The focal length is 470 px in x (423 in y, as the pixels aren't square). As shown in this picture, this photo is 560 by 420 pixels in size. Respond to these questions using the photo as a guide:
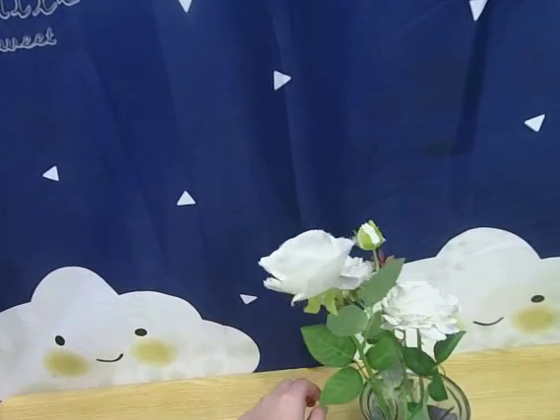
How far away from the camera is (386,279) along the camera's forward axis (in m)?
0.436

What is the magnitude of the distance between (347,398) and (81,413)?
0.499 meters

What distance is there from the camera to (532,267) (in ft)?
2.222

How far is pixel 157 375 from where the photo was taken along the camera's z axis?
2.513 feet

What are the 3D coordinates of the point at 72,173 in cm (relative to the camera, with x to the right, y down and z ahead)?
(-26.5, -5.2, 59.5)

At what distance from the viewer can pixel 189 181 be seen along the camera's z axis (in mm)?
594

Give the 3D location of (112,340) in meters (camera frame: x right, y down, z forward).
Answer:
(-0.263, 0.227, 0.723)

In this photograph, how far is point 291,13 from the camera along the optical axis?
0.490m

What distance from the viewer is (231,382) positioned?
2.486 feet

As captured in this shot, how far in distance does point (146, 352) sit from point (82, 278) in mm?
173

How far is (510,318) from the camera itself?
0.734 m

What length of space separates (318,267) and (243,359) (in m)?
0.435

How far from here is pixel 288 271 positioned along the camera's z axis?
1.309 feet

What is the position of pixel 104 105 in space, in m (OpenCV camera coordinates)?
(-0.208, -0.137, 0.555)

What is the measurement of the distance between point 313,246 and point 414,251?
31.2cm

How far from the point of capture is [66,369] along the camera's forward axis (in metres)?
0.749

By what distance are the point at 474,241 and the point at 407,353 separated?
273mm
